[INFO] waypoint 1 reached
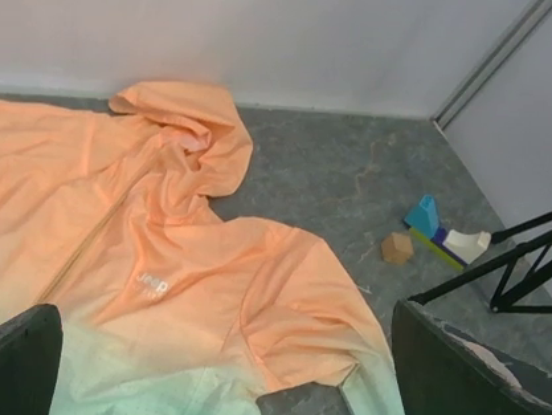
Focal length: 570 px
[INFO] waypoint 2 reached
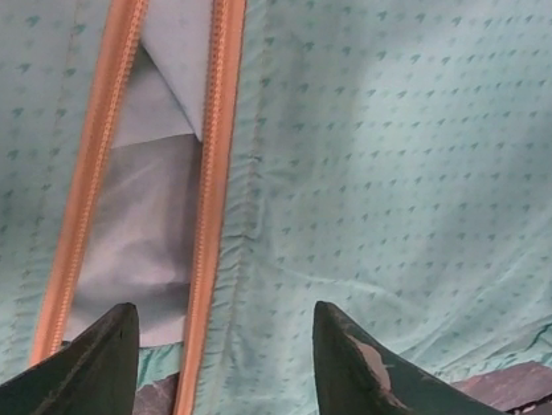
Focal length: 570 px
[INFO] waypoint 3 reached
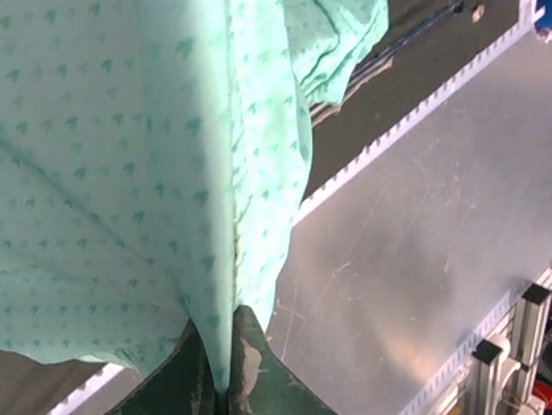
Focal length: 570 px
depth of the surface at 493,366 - 0.711m
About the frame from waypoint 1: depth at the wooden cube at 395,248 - 0.785m
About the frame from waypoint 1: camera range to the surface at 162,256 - 0.616m
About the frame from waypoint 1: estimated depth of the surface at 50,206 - 0.599m
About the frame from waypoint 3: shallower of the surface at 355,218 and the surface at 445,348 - the surface at 355,218
